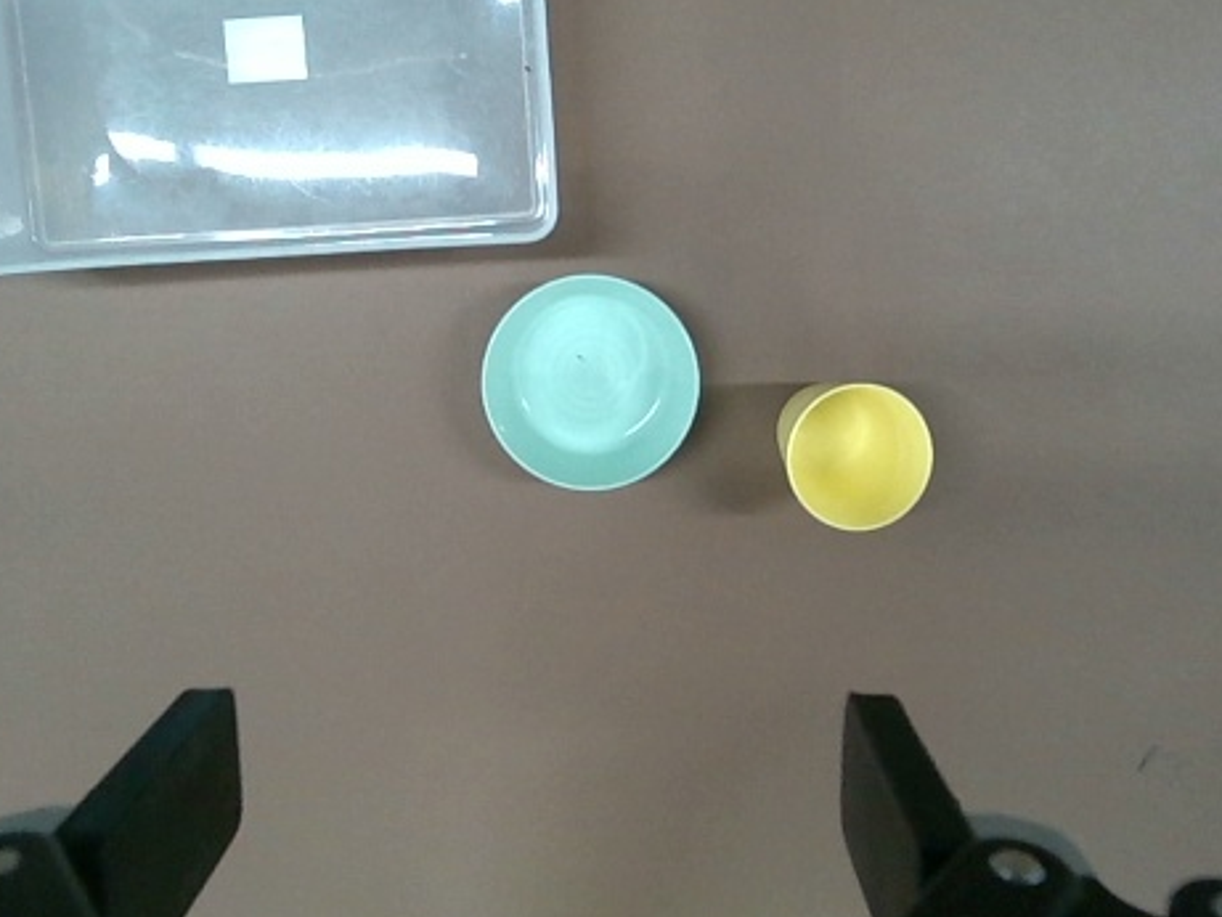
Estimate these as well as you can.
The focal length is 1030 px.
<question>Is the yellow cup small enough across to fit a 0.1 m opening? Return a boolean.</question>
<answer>true</answer>
